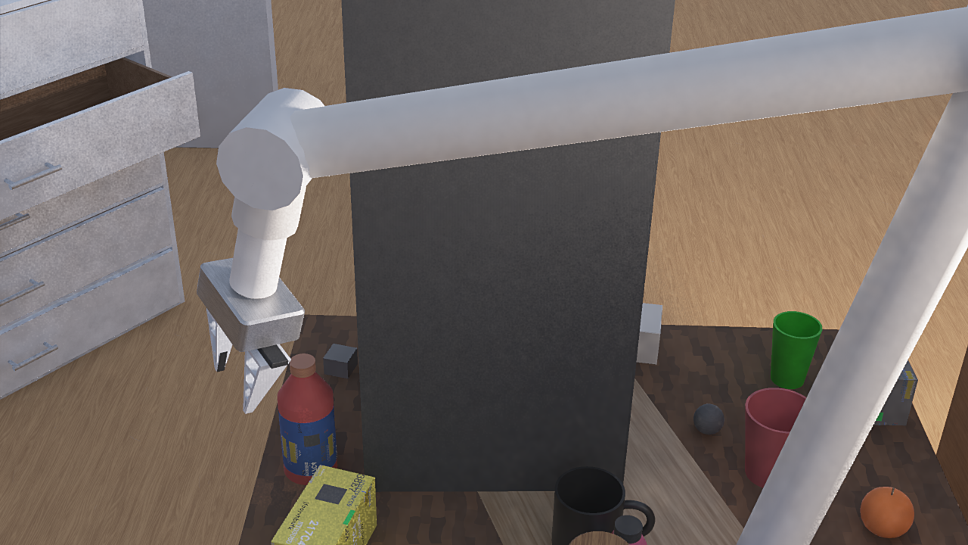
how far past the mug at column 591, row 498 is the spot at pixel column 675, row 382, depth-wise
(Unit: meters) 0.25m
When you look at this photo, can you tell me which of the two, the spot at pixel column 642, row 386 or the cup at column 764, row 439, is positioned farther away from the camera that took it? The spot at pixel column 642, row 386
How far into the scene is the block at column 649, row 334, counting from the camera in meters? 1.64m
Depth to the spot at pixel column 62, row 203, please. (Unit: meters) 2.50m
For this image, determine the depth of the spot at pixel column 574, row 437. (Unit: meters) 1.40m
